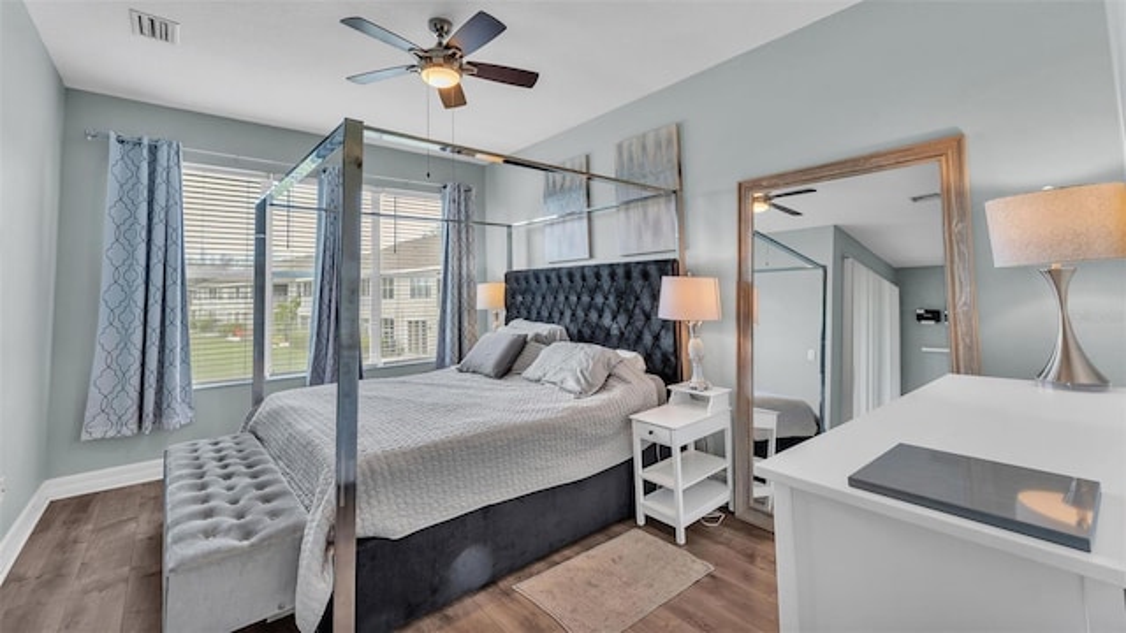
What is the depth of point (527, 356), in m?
3.46
